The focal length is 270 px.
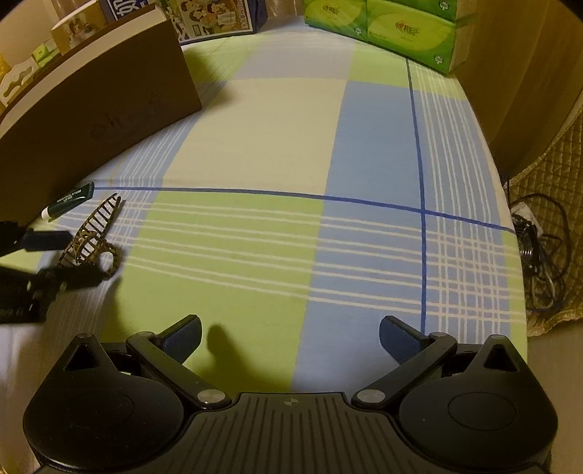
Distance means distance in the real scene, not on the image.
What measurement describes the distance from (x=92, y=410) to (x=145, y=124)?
0.287m

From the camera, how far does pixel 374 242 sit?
0.178 metres

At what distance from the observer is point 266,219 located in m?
0.194

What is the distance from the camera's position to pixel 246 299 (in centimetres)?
17.1

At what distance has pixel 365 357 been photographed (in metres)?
0.148

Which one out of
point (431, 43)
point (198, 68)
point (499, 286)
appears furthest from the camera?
point (198, 68)

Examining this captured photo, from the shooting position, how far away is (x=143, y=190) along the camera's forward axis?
223 millimetres

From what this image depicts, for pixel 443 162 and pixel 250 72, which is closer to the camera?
pixel 443 162

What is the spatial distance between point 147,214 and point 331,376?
19.2 cm

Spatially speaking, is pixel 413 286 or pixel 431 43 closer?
pixel 413 286

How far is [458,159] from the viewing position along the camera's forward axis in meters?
0.201

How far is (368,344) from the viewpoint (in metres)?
0.151

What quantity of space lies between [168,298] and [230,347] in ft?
0.190

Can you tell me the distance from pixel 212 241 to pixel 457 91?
0.329 meters

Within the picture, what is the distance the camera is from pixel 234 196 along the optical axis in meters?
0.206

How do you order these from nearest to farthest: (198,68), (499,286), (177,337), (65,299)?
(177,337)
(499,286)
(65,299)
(198,68)

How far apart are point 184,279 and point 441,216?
193mm

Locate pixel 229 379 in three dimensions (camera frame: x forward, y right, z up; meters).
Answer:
(0.150, -0.037, -0.077)

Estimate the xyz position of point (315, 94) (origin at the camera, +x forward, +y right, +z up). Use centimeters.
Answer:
(25.3, 2.6, 16.6)

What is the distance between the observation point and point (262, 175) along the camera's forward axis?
212 mm

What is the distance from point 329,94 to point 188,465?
304 millimetres

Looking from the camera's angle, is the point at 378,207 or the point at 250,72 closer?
the point at 378,207

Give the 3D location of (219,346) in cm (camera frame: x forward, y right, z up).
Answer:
(15.9, -4.4, -5.9)
